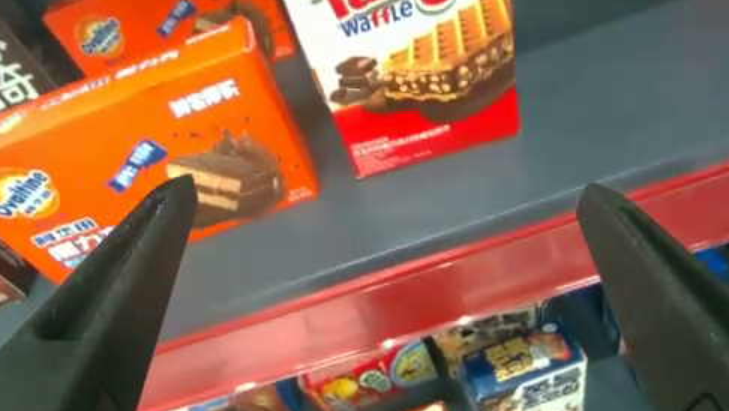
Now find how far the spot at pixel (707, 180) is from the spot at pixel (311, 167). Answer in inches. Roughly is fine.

8 inches

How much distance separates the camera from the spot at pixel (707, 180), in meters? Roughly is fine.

0.24 meters

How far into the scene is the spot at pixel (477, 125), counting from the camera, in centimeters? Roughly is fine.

28 centimeters

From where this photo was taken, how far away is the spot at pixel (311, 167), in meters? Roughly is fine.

0.29 meters

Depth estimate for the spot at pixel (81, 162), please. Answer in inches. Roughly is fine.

10 inches

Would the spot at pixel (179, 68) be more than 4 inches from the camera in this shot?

yep

